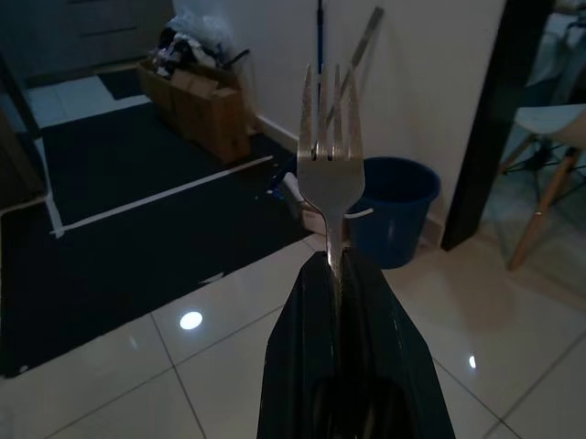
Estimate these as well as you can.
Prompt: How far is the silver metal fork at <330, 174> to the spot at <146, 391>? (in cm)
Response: 94.3 cm

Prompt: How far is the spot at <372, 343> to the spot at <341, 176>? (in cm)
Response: 6.7 cm

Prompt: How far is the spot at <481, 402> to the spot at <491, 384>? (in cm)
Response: 5.4 cm

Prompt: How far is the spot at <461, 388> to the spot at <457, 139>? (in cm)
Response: 63.6 cm

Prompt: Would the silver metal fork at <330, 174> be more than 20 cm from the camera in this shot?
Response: nope

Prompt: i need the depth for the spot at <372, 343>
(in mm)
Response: 69 mm

